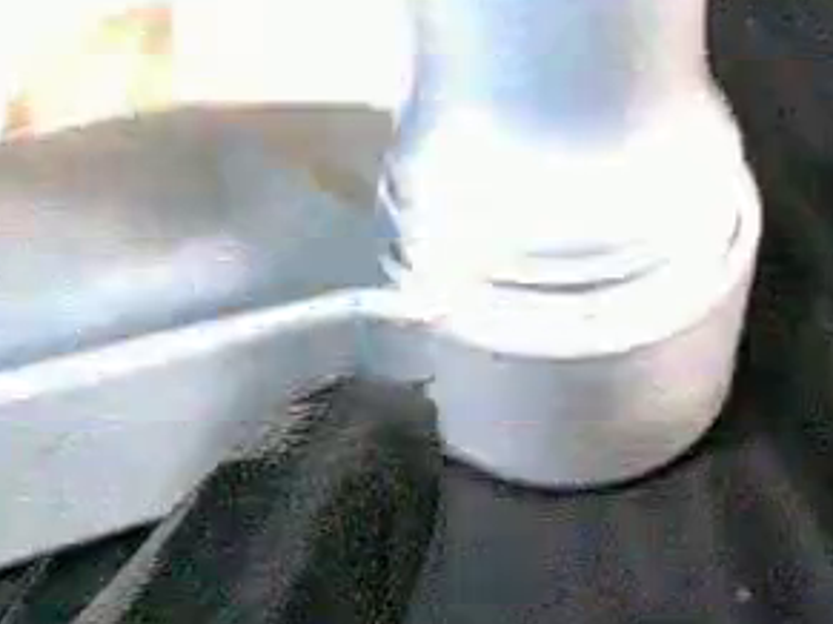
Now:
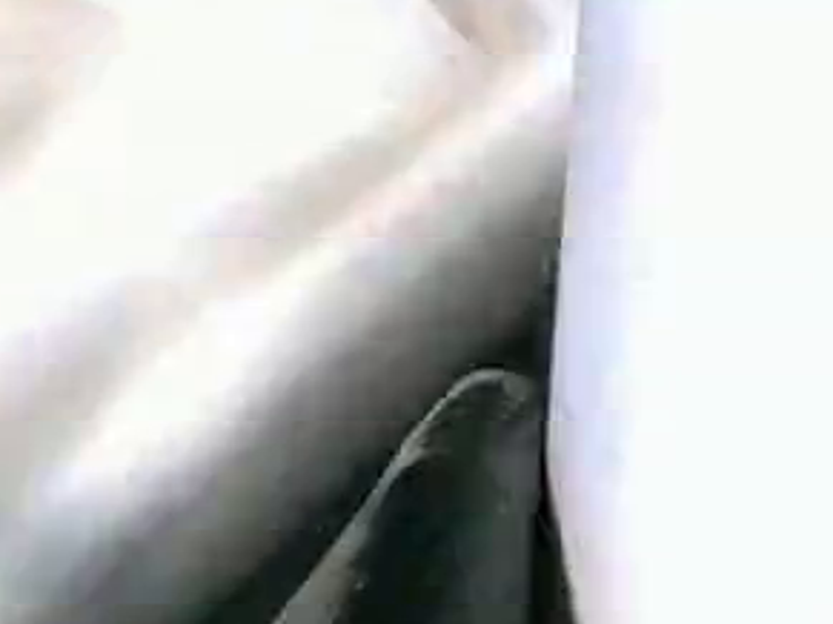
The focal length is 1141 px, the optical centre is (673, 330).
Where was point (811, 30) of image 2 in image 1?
out of view
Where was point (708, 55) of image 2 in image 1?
out of view
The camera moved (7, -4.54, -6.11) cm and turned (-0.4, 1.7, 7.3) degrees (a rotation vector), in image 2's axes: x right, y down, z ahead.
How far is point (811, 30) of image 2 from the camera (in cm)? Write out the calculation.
Same point in image 1: out of view, so can't triangulate
Depth by eye ≈ 9.2 cm
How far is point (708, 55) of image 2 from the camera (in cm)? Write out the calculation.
Same point in image 1: out of view, so can't triangulate
Depth by eye ≈ 9.2 cm
